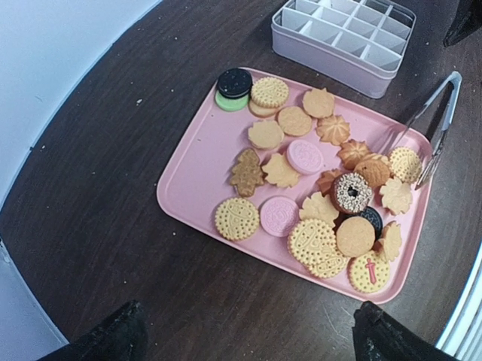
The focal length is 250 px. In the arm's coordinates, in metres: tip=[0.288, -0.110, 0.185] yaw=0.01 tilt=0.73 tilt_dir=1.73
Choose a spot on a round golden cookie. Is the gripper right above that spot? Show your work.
Round golden cookie: pixel (236, 218)
Spot straight below the gripper: (272, 284)
Offset right in the image ≈ -0.036 m
Offset up in the image ≈ 0.071 m
Image right, in the arm's axes = (cos(yaw), sin(yaw)) = (cos(0.01), sin(0.01)) = (1.000, 0.010)
Image up, in the arm's axes = (-sin(yaw), cos(yaw)) = (-0.010, 1.000)
Move = offset right × image right + offset up × image up = -0.036 × (1.000, 0.010) + 0.071 × (-0.010, 1.000) = (-0.037, 0.071) m
New position = tip + move = (0.288, -0.110) + (-0.037, 0.071) = (0.251, -0.039) m
Length of the move = √((-0.037)² + 0.071²) = 0.080 m
Lined up (within 0.02 m)? 0.080 ≥ 0.02, so no
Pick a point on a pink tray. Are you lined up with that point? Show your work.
Pink tray: pixel (193, 184)
Spot straight below the gripper: (272, 284)
Offset right in the image ≈ -0.091 m
Offset up in the image ≈ 0.115 m
Image right, in the arm's axes = (cos(yaw), sin(yaw)) = (cos(0.01), sin(0.01)) = (1.000, 0.010)
Image up, in the arm's axes = (-sin(yaw), cos(yaw)) = (-0.010, 1.000)
Move = offset right × image right + offset up × image up = -0.091 × (1.000, 0.010) + 0.115 × (-0.010, 1.000) = (-0.092, 0.114) m
New position = tip + move = (0.288, -0.110) + (-0.092, 0.114) = (0.196, 0.004) m
Length of the move = √((-0.092)² + 0.114²) = 0.146 m
Lined up (within 0.02 m)? 0.146 ≥ 0.02, so no
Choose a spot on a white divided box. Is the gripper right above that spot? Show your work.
White divided box: pixel (354, 40)
Spot straight below the gripper: (272, 284)
Offset right in the image ≈ 0.124 m
Offset up in the image ≈ 0.294 m
Image right, in the arm's axes = (cos(yaw), sin(yaw)) = (cos(0.01), sin(0.01)) = (1.000, 0.010)
Image up, in the arm's axes = (-sin(yaw), cos(yaw)) = (-0.010, 1.000)
Move = offset right × image right + offset up × image up = 0.124 × (1.000, 0.010) + 0.294 × (-0.010, 1.000) = (0.121, 0.295) m
New position = tip + move = (0.288, -0.110) + (0.121, 0.295) = (0.409, 0.185) m
Length of the move = √(0.121² + 0.295²) = 0.319 m
Lined up (within 0.02 m)? 0.319 ≥ 0.02, so no
